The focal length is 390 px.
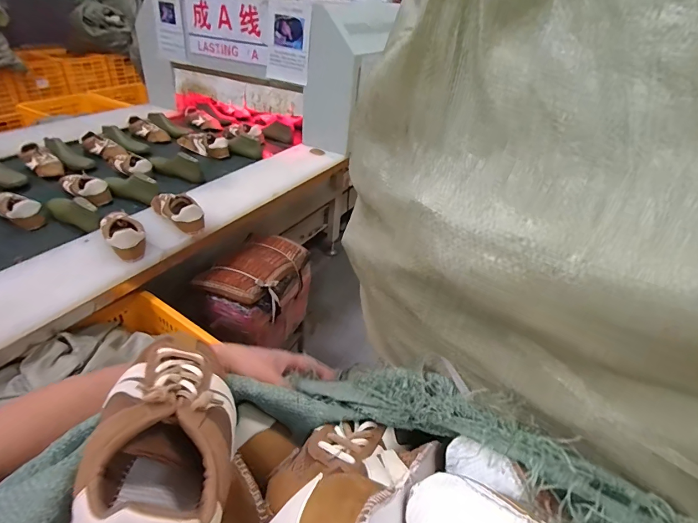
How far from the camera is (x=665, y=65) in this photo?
0.259 meters

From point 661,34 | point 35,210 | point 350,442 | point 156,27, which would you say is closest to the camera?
point 661,34

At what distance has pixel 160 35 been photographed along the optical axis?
1.912 metres

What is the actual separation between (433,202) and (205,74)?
1843 mm

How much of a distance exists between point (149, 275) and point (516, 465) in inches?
38.11

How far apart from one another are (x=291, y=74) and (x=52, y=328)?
4.622 feet

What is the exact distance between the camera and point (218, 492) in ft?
0.786

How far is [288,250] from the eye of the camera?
1361 millimetres

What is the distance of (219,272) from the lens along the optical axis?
3.925 feet

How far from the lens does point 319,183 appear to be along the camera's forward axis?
78.20 inches

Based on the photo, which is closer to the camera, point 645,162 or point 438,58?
point 645,162

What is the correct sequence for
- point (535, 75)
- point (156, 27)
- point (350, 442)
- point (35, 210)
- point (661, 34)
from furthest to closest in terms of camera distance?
point (156, 27), point (35, 210), point (350, 442), point (535, 75), point (661, 34)

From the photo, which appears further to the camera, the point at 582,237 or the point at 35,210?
the point at 35,210

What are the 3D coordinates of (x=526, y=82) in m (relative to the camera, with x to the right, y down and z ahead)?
(0.134, -0.136, 0.305)

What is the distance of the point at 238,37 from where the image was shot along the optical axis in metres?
1.769

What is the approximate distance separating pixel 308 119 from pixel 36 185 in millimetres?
1104

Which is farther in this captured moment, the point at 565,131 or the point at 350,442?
the point at 350,442

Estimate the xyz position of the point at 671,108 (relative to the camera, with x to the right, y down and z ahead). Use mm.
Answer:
(203, -96, 257)

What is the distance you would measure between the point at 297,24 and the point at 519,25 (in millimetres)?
1569

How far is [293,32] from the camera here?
5.376 ft

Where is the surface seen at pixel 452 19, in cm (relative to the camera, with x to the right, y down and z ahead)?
(8.2, -19.4, 31.7)

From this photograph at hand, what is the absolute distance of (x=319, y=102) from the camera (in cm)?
179.2

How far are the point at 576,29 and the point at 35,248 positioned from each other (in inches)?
53.06
